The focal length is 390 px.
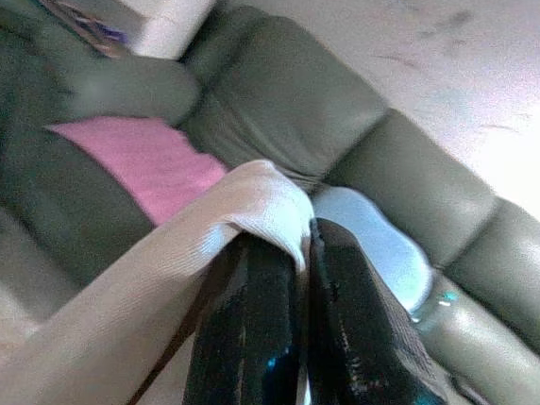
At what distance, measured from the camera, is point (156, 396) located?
0.077m

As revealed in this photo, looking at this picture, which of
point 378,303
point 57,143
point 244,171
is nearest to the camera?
point 378,303

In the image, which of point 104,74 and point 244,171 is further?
point 104,74

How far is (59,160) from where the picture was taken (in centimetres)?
84.9

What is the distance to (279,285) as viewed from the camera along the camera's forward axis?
0.065m

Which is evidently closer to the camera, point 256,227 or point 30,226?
point 256,227

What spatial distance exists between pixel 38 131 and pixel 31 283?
1.212 ft

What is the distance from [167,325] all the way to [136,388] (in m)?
0.016

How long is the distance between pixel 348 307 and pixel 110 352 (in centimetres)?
5.0

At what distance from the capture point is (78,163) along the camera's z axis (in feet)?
2.737

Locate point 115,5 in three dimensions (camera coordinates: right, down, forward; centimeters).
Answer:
(-40.6, -51.8, 99.5)

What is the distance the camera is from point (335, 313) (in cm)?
6.1

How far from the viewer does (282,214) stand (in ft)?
0.264

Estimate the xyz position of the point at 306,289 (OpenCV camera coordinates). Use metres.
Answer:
(0.007, 0.017, 0.074)

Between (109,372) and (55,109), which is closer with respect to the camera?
(109,372)

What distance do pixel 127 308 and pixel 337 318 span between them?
44 mm

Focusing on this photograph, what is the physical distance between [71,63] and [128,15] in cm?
24.1

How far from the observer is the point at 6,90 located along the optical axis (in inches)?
36.21

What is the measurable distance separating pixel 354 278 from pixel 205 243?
0.096 ft

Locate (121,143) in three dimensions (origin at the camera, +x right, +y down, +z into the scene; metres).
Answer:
(-0.353, -0.140, 0.898)

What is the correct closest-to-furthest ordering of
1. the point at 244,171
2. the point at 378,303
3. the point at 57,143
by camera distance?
the point at 378,303, the point at 244,171, the point at 57,143

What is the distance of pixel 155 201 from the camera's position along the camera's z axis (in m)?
0.847

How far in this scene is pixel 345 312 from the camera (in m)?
0.061
